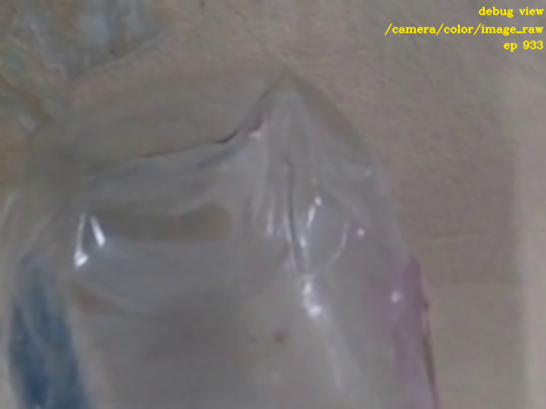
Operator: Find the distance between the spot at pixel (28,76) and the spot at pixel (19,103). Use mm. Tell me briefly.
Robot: roughly 4 millimetres
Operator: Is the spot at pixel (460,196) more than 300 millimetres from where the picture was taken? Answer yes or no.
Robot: No.
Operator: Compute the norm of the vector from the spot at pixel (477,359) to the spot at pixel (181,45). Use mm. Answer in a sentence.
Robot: It's about 88 millimetres.
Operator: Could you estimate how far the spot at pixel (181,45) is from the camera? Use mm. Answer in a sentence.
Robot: It's about 131 millimetres away.
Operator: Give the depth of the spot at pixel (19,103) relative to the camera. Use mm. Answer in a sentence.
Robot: It's about 127 millimetres away.
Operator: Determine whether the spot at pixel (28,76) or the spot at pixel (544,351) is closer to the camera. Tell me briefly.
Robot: Going with the spot at pixel (28,76).
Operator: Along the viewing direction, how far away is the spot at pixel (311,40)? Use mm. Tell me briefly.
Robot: Somewhere near 136 millimetres.
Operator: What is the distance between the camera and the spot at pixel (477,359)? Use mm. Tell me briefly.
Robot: Looks like 167 millimetres.
